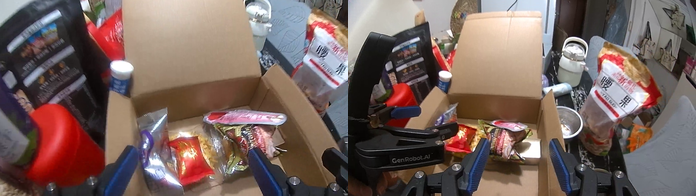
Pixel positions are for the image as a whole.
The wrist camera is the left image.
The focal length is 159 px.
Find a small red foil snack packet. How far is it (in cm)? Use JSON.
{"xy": [191, 157], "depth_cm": 20.0}
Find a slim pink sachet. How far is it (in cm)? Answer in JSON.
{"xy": [246, 116], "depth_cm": 22.6}
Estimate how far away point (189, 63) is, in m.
0.243
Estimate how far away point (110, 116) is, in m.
0.173
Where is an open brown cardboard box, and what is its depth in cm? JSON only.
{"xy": [291, 95], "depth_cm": 21.9}
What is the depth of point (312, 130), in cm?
17.9
